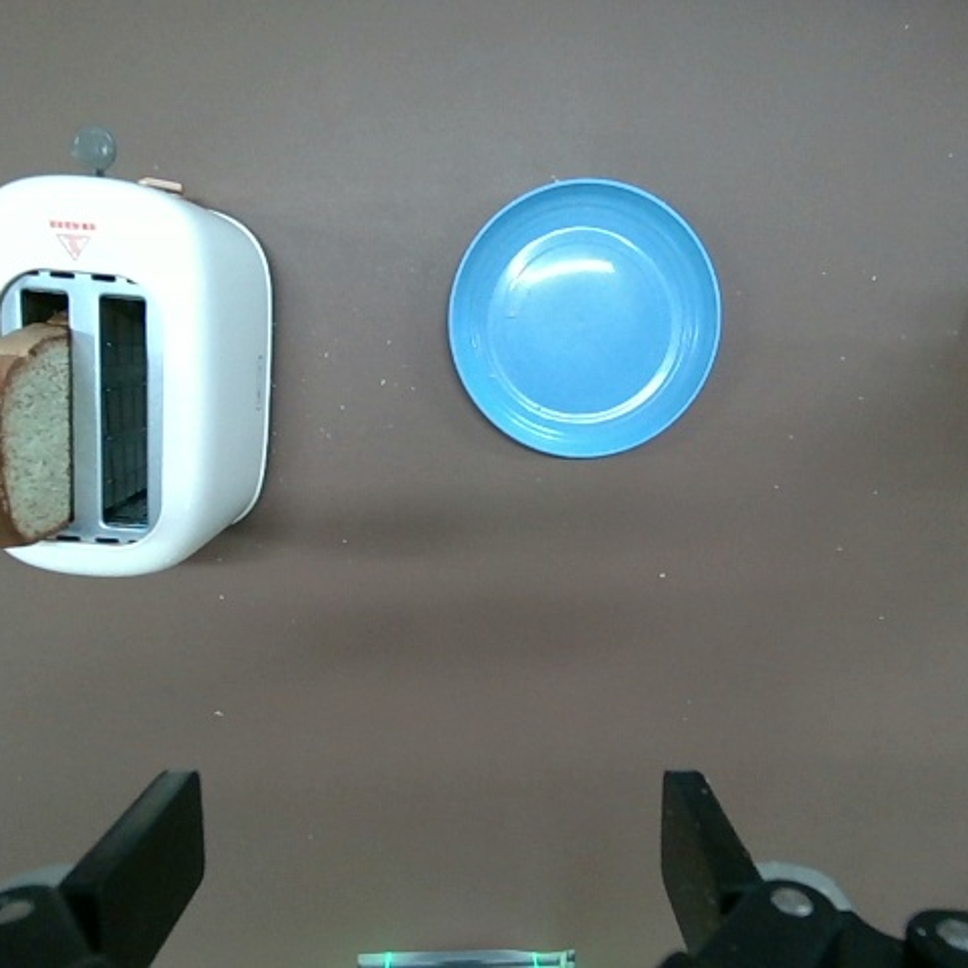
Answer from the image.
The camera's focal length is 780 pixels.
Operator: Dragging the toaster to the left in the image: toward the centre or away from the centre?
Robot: Away from the centre.
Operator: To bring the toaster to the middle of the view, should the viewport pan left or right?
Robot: Left.
